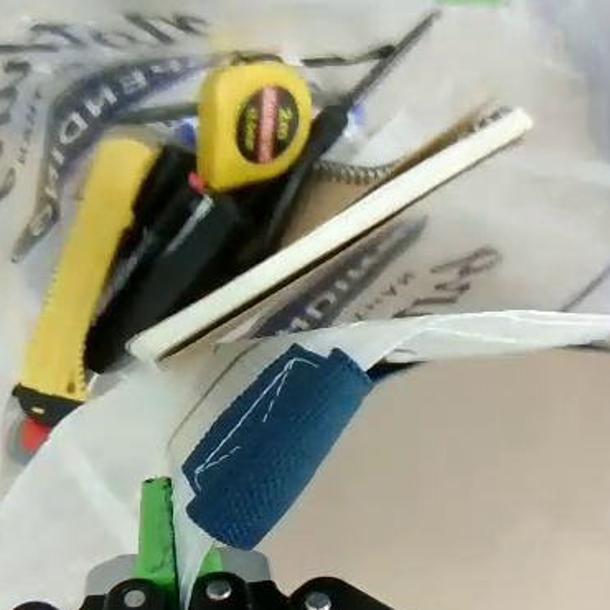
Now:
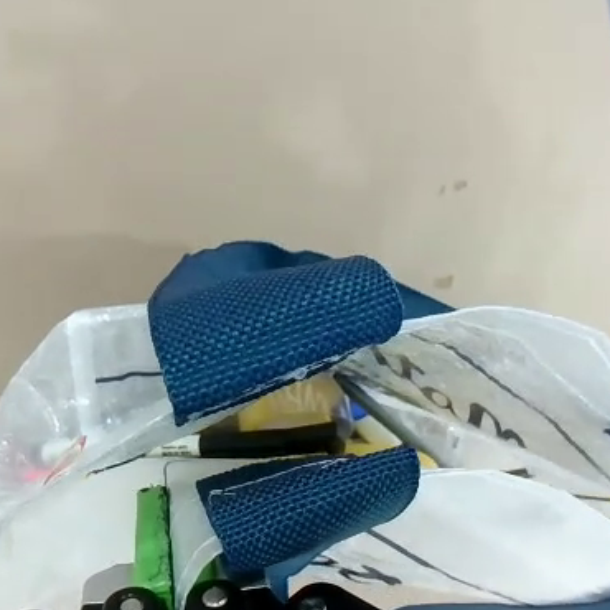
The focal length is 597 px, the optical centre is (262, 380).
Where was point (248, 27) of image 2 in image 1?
out of view
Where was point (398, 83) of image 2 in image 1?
out of view
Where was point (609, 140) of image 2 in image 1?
out of view
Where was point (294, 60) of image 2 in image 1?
out of view
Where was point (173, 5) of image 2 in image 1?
out of view
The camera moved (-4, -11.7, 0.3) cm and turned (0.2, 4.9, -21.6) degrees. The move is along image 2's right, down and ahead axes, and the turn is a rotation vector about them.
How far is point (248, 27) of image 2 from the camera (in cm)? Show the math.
Same point in image 1: out of view, so can't triangulate
Depth: about 27.0 cm
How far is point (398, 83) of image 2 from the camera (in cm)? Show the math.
Same point in image 1: out of view, so can't triangulate
Depth: about 29.9 cm
